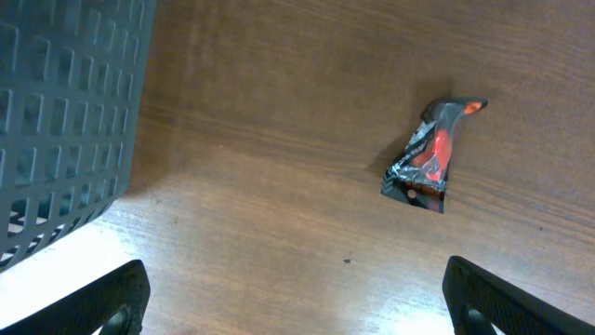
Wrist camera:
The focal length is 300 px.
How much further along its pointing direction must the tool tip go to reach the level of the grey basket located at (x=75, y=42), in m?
0.172m
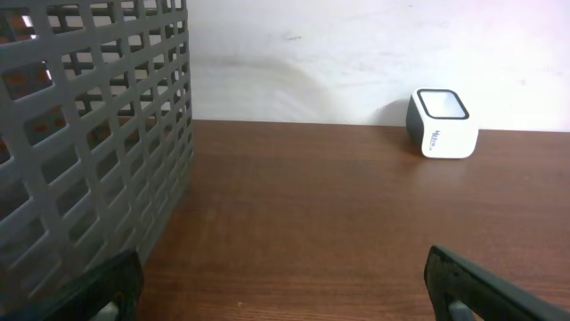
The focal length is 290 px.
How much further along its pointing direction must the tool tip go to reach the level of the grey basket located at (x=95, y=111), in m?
0.102m
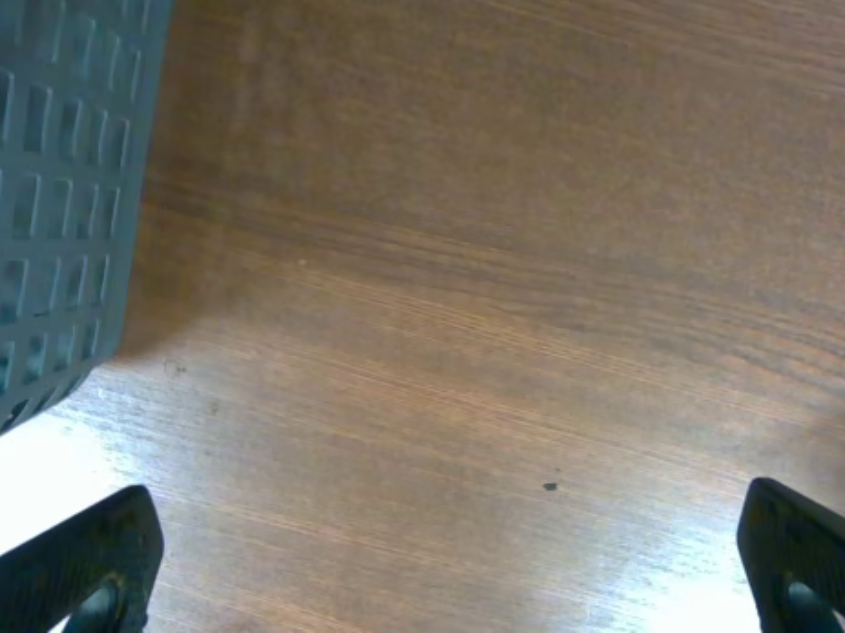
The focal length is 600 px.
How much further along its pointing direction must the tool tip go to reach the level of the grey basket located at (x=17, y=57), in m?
0.172m
